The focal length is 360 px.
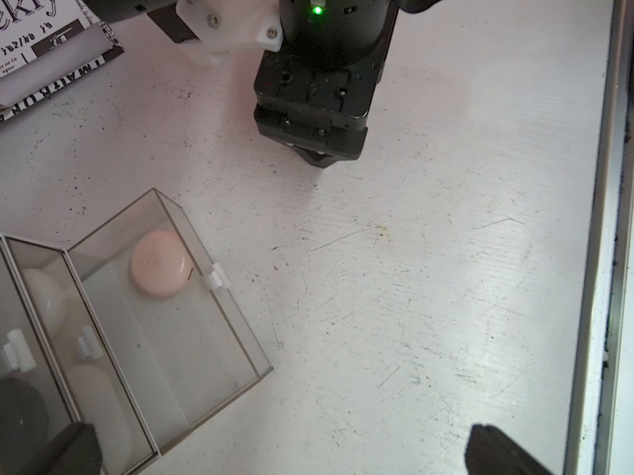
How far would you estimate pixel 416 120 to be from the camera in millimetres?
296

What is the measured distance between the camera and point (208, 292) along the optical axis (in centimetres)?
28.2

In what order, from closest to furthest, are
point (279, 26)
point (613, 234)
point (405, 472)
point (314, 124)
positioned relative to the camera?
1. point (279, 26)
2. point (314, 124)
3. point (405, 472)
4. point (613, 234)

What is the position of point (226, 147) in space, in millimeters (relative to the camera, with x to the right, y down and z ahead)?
(-78, -73, 304)

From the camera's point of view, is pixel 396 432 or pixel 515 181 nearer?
pixel 396 432

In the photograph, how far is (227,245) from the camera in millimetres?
288

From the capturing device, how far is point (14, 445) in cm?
14.0

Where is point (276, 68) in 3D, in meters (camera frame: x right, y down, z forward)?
(-0.023, -0.086, 0.195)

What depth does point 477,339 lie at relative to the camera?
0.26 meters

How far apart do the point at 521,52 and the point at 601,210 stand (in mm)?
132

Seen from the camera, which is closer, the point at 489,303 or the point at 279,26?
the point at 279,26

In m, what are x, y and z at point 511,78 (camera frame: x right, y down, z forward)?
(0.155, -0.120, 0.297)

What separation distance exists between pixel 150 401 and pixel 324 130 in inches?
9.05

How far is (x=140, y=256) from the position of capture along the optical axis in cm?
28.0

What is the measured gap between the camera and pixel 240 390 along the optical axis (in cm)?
26.4

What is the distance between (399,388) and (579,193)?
7.48 inches

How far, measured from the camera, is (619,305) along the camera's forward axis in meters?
0.26

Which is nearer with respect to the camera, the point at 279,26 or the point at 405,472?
the point at 279,26

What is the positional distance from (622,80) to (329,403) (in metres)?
0.32

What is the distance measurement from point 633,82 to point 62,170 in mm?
476

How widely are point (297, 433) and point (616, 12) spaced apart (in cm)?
39.6

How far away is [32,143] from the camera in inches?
12.65

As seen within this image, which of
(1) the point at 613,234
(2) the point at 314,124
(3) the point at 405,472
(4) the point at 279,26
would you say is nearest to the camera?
(4) the point at 279,26
